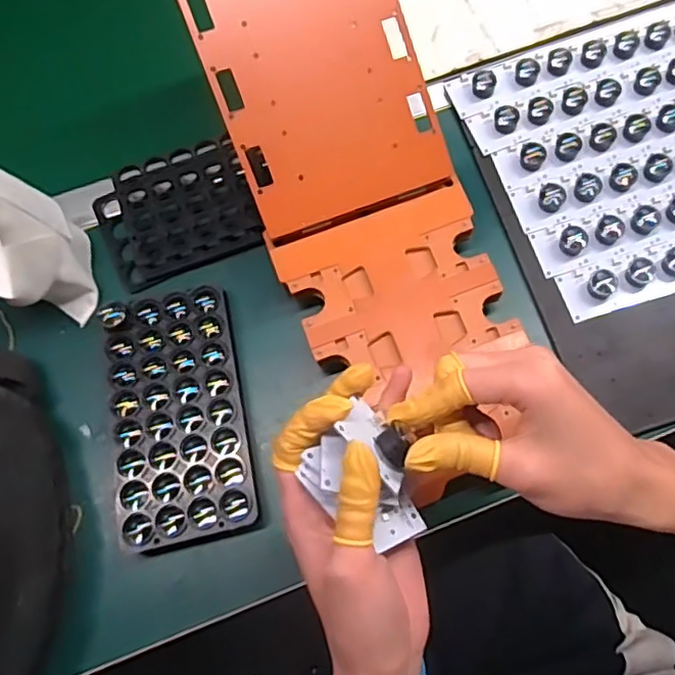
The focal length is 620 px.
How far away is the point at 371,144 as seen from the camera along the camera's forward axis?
19.32 inches

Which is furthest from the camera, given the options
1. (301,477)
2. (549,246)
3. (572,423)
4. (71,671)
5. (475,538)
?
(475,538)

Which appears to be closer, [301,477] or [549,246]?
[301,477]

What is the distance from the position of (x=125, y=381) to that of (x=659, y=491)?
15.31 inches

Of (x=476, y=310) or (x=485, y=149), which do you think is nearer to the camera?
(x=476, y=310)

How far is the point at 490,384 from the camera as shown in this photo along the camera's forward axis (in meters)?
0.30

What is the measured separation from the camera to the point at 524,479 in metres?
0.30

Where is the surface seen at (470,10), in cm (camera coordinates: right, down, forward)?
(13.4, -32.6, 59.2)

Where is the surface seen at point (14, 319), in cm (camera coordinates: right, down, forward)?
(-26.7, -1.7, 54.7)

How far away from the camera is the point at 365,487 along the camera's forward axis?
0.976ft

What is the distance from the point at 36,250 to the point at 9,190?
46 mm

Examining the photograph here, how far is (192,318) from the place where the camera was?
1.684 feet

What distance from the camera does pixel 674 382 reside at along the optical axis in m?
0.47

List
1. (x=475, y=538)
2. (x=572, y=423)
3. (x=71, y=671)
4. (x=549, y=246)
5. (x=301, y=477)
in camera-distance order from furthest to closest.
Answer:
(x=475, y=538)
(x=549, y=246)
(x=71, y=671)
(x=301, y=477)
(x=572, y=423)

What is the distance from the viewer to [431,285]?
487 millimetres

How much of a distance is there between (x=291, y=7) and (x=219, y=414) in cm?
31.6

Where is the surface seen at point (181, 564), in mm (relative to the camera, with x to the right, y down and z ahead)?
(-114, 168, 478)

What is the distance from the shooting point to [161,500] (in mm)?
470

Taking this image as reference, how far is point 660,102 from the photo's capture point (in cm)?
54.2

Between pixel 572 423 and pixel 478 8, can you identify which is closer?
pixel 572 423

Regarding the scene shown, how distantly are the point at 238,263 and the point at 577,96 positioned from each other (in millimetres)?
342

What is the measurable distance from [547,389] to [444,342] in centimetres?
18.3

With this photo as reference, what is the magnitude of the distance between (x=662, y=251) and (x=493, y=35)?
268 millimetres
